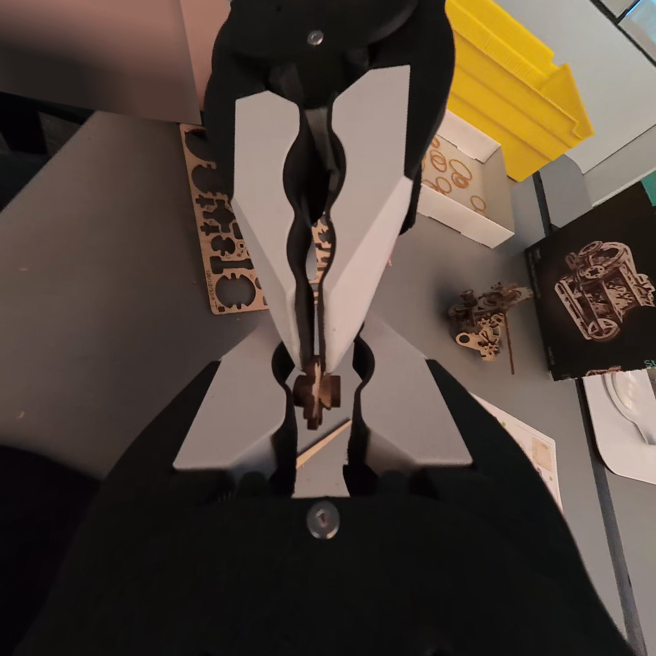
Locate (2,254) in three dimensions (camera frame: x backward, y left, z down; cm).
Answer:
(-17.2, 20.3, -4.6)

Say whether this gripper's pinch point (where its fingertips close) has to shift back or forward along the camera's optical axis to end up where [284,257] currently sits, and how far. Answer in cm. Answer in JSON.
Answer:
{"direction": "back", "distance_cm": 6.7}

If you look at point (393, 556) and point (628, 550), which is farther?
point (628, 550)

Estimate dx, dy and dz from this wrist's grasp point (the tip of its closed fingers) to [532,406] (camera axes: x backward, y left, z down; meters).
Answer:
(-0.156, -0.231, 0.102)

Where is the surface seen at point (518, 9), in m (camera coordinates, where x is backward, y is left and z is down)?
(-1.853, -1.280, -2.145)

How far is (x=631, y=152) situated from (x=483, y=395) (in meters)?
3.540

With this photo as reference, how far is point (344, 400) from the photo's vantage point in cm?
22.7

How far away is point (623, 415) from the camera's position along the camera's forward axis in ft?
1.180

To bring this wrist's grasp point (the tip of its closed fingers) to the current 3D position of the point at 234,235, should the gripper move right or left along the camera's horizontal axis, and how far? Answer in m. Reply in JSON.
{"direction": "left", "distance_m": 0.076}

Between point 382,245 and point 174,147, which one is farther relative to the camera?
point 174,147

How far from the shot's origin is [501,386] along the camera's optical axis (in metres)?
0.301

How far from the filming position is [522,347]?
0.338 metres

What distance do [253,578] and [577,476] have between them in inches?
15.78

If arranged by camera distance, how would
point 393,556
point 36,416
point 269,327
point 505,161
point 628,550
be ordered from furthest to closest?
1. point 505,161
2. point 628,550
3. point 36,416
4. point 269,327
5. point 393,556

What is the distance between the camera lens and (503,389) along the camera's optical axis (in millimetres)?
301

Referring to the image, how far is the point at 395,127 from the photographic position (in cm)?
8.7

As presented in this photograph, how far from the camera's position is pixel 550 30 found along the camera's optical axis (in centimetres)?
190.8

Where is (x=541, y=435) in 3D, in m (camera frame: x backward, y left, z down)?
(-0.297, -0.230, 0.116)

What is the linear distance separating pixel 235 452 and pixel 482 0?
2.310 feet

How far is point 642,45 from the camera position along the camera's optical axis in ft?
6.351

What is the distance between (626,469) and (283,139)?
19.69 inches

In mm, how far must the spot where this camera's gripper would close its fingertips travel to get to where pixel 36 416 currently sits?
172

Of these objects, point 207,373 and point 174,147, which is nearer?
point 207,373

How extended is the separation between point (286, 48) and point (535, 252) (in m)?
0.432

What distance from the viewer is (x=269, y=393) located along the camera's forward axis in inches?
3.21

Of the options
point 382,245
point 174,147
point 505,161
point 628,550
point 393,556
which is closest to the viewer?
point 393,556

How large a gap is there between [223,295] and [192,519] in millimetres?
186
